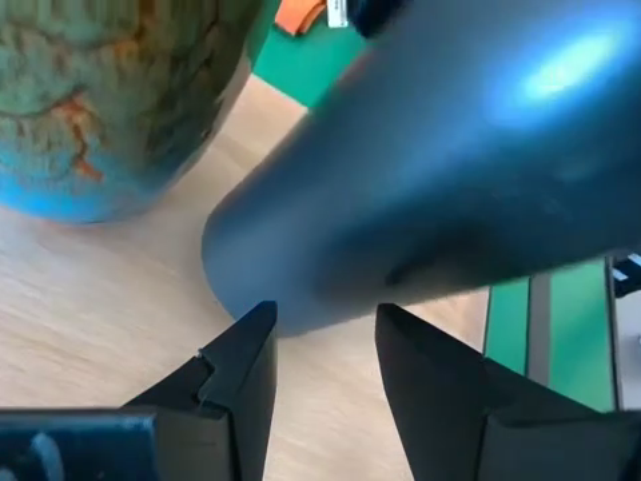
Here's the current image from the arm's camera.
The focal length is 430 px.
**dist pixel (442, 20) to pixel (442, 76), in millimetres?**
8 mm

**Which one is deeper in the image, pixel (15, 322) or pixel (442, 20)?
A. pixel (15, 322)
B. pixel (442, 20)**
A

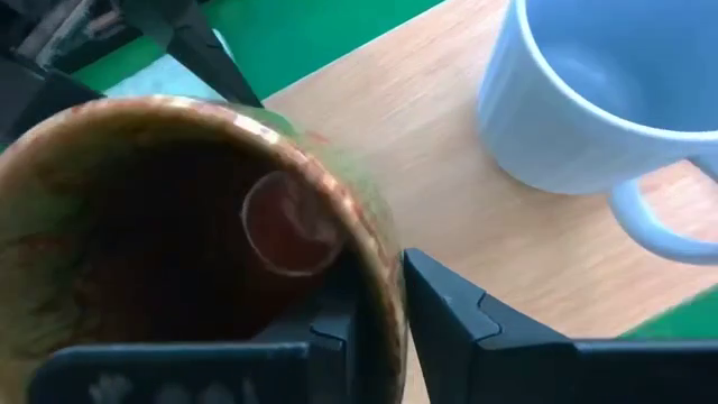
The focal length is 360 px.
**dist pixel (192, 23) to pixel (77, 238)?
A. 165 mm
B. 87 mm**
B

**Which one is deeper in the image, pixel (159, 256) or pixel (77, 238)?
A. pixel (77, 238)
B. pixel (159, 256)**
B

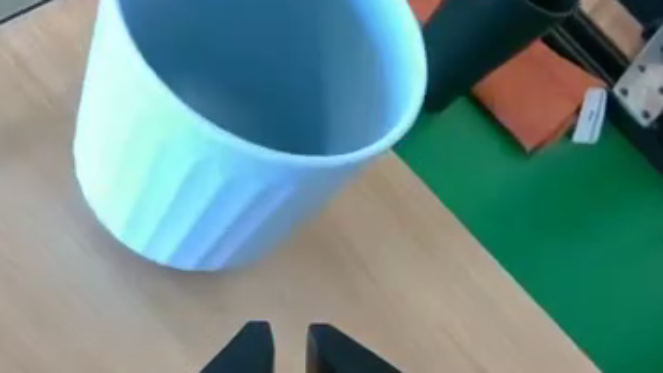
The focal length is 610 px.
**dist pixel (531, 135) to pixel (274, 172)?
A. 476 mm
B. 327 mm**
A

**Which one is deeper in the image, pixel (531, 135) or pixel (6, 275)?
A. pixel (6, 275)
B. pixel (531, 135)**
B

